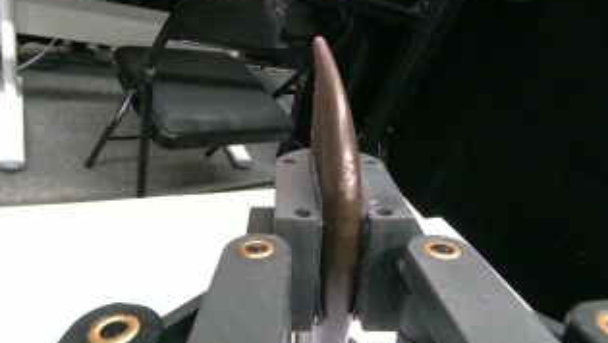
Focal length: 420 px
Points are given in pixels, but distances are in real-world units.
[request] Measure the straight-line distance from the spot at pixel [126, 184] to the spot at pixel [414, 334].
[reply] Close to 1.355 meters.
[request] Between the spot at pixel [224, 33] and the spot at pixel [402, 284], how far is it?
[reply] About 0.845 meters apart.
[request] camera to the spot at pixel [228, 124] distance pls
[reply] Roughly 1.003 meters.
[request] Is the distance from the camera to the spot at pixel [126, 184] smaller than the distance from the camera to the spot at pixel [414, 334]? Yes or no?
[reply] no
